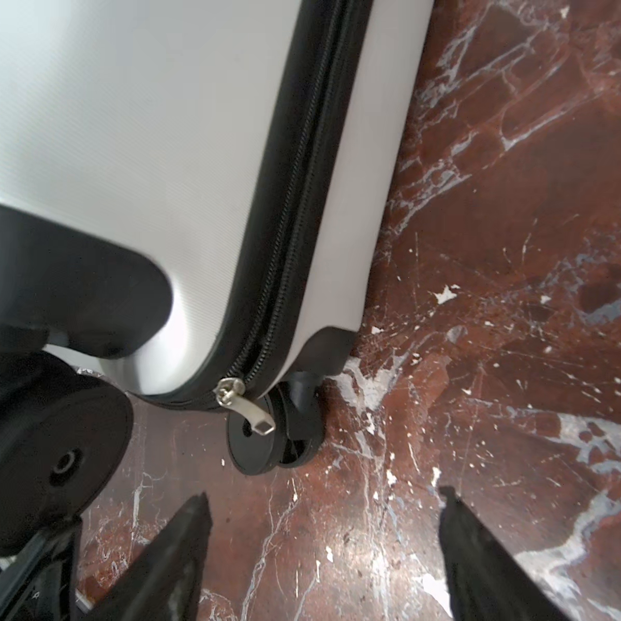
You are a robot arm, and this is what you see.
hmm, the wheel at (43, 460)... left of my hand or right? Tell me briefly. Hmm, left.
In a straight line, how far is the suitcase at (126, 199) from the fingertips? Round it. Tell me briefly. The fingertips are 11 cm from the suitcase.
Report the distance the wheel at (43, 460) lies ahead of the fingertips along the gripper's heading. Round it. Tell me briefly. The wheel at (43, 460) is 3 cm ahead.
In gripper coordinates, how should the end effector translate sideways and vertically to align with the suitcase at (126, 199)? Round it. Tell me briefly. Move the gripper 7 cm left and 7 cm up.
